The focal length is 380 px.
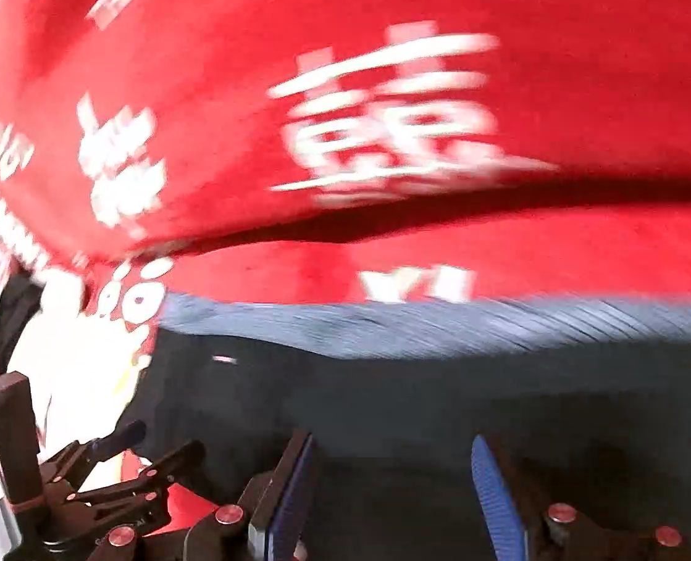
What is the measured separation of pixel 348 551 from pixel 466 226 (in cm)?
25.6

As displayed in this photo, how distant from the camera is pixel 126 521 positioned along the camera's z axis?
16.4 cm

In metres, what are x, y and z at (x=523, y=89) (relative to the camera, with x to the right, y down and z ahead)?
(0.092, -0.110, 0.174)

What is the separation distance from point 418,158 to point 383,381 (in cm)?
15.0

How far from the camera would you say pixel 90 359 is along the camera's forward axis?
56.8 centimetres

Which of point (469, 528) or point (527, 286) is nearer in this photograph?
point (469, 528)

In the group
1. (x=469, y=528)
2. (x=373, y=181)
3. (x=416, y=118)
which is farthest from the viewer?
(x=373, y=181)

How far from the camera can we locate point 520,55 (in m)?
0.161

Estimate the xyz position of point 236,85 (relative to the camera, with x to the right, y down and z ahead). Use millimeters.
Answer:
(-87, -152, 257)

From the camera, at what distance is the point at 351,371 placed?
268 millimetres

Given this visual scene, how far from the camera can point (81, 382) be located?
570mm

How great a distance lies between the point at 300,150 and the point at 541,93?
0.172m

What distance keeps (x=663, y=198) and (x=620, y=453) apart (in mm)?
177

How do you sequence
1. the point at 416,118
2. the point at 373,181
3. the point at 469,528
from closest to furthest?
the point at 469,528 → the point at 416,118 → the point at 373,181

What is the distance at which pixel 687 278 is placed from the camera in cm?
17.1

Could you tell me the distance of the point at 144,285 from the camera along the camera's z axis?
0.547m

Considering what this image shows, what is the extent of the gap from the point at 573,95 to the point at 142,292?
0.588 metres

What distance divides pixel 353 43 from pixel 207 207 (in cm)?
21.8

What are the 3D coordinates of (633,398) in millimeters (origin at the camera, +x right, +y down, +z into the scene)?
(151, 57, 150)

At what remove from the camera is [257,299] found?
382 millimetres

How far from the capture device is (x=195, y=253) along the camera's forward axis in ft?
1.615

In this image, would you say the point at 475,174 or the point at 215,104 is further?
the point at 215,104

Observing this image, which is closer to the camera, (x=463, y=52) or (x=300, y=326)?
(x=463, y=52)
